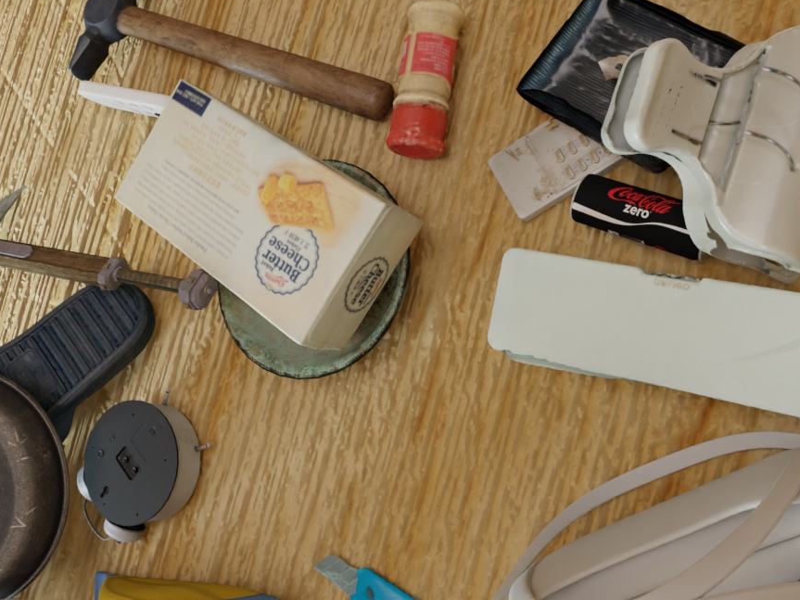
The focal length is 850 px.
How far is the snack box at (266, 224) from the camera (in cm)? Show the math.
Edge pixels: (138, 152), (377, 296)
Real size ≈ 19.4 cm
Size in pixels = √((377 - 138)² + (296 - 152)²) = 279 px
Distance = focal length · real size / size in pixels = 850 · 19.4 / 279 = 59.1 cm
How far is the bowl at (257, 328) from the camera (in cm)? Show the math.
Edge pixels: (392, 195), (254, 363)
Real size ≈ 15.8 cm
Size in pixels = √((392 - 254)² + (363 - 195)²) = 217 px
Distance = focal length · real size / size in pixels = 850 · 15.8 / 217 = 61.9 cm
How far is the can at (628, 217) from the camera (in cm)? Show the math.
Edge pixels: (570, 208), (701, 252)
Real size ≈ 8.3 cm
Size in pixels = √((701 - 570)² + (252 - 208)²) = 138 px
Distance = focal length · real size / size in pixels = 850 · 8.3 / 138 = 51.1 cm
